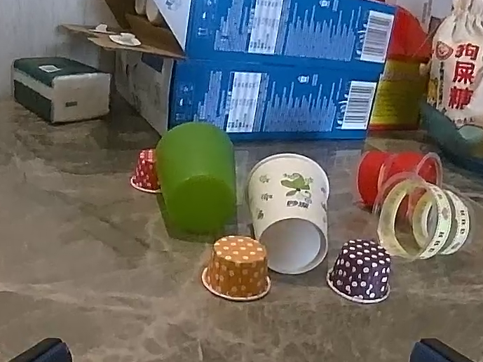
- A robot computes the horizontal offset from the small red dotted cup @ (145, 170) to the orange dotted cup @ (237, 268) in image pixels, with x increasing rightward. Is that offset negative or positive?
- positive
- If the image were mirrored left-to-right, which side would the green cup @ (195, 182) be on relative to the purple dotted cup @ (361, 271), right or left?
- right
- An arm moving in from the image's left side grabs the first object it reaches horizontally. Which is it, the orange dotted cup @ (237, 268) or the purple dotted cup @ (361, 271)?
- the orange dotted cup
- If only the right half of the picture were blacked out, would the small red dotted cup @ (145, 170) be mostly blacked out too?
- no
